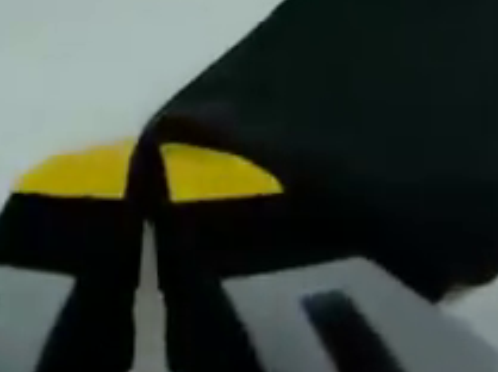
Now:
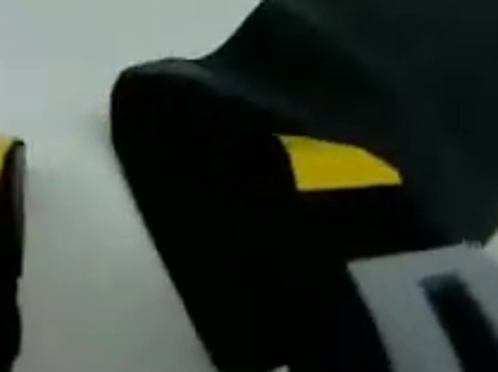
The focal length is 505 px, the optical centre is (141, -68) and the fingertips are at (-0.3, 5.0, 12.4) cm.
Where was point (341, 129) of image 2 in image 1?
[395, 109]
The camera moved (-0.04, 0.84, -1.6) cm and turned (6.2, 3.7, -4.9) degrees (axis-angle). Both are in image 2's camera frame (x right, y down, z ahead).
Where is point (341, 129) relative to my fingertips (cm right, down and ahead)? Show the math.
In image 1: (395, 109)
Lens distortion: large, but it mostly cancels out here
With the camera's turn undone = (395, 109) rotated by (-6.2, -3.7, 4.9) degrees = (348, 187)
Disparity in y = 187 − 129 = 58 px
Pixels from centre = 187 − (-68) = 255 px
Depth = (focal length × move down − pixels from centre × move ahead) / disparity = (505 × 0.84 − 255 × (-1.6)) / 58 = (424.2 − (-408)) / 58 = 832.2 / 58 = 14.3 cm
Right of the camera ≈ 6.4 cm
Down from the camera ≈ 6.3 cm
From the fingertips = (right, down, depth) − fingertips = (6.4, 6.3, 14.3) − (-0.3, 5.0, 12.4) = (6.7, 1.3, 1.9) cm
If I closed now, would that point be between the fingertips? no
